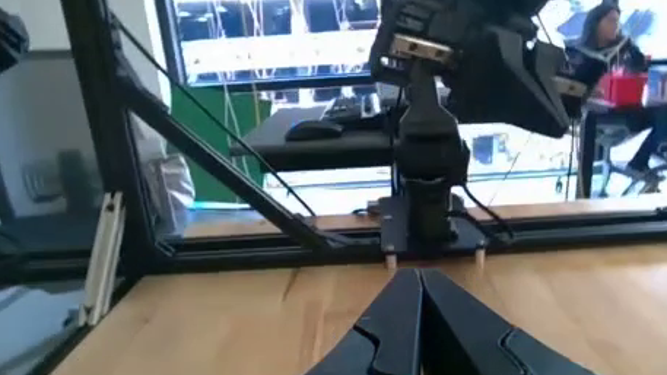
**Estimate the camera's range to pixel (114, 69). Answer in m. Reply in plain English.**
The distance from the camera to pixel (114, 69) is 0.514 meters.

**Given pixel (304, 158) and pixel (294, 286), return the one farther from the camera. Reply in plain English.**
Comparing how far pixel (304, 158) and pixel (294, 286) are from the camera, the farther is pixel (304, 158).

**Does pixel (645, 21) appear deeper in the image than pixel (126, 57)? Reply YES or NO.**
YES

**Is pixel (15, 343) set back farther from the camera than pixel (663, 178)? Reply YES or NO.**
NO

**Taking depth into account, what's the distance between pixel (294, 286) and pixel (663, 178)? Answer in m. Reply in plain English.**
As the crow flies, pixel (294, 286) to pixel (663, 178) is 3.025 meters.

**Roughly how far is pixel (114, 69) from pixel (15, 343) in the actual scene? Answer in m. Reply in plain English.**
As the crow flies, pixel (114, 69) to pixel (15, 343) is 0.288 meters.

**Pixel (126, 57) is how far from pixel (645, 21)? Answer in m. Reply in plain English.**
Measured point to point, pixel (645, 21) and pixel (126, 57) are 3.545 meters apart.

